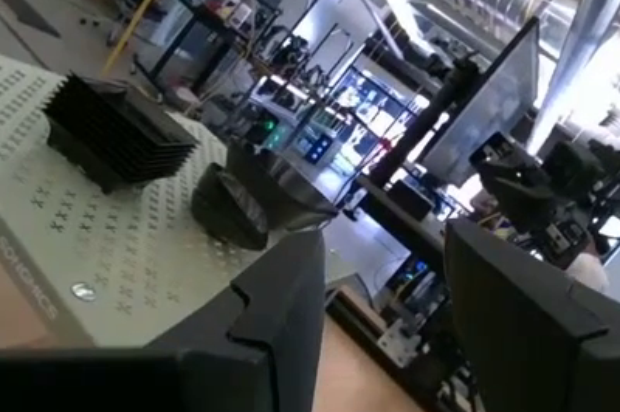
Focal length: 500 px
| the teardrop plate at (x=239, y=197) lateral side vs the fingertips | Left. |
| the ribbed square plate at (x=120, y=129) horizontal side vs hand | Left. |
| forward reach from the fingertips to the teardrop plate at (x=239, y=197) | 21 cm. |
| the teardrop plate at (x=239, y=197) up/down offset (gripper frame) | Down: 9 cm. |
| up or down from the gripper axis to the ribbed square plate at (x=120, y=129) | Down. |
